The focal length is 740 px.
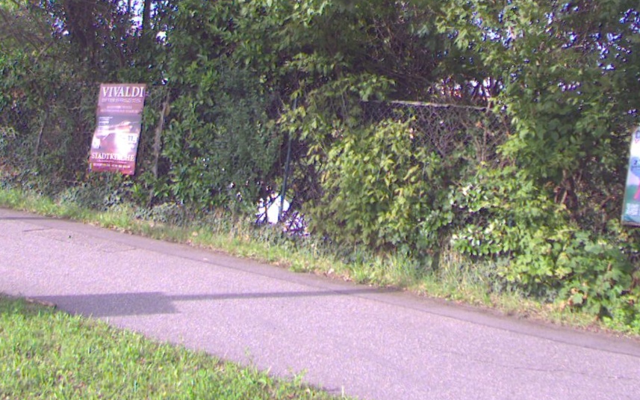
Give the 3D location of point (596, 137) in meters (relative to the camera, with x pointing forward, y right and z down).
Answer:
(6.97, 2.52, -0.56)

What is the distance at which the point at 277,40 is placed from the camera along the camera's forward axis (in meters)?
8.88

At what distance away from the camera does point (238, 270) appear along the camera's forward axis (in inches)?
297

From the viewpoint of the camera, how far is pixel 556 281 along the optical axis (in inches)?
280

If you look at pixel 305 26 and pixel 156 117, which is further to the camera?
pixel 156 117

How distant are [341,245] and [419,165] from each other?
1.26 metres

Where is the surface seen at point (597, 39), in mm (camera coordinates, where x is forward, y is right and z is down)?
(8137, 2976, -1680)

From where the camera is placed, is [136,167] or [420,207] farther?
[136,167]

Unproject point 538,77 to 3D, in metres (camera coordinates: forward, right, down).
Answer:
(7.93, 2.28, -1.25)

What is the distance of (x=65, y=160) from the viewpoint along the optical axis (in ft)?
36.6

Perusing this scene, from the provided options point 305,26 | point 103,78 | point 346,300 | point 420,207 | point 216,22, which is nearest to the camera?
point 346,300

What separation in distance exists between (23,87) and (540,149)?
730 centimetres

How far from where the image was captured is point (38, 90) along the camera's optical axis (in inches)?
419

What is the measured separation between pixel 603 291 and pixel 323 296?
97.4 inches

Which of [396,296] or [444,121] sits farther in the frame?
[444,121]

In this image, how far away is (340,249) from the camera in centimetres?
813

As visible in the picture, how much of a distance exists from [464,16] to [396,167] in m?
1.64

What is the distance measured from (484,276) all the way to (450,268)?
35 centimetres

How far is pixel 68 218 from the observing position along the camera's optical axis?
9.59m

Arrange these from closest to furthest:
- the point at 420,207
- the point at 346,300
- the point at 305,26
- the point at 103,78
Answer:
the point at 346,300
the point at 420,207
the point at 305,26
the point at 103,78

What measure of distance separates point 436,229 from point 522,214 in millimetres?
895

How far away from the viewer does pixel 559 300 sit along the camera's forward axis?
7.09 meters

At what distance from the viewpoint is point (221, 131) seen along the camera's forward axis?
9.13 metres
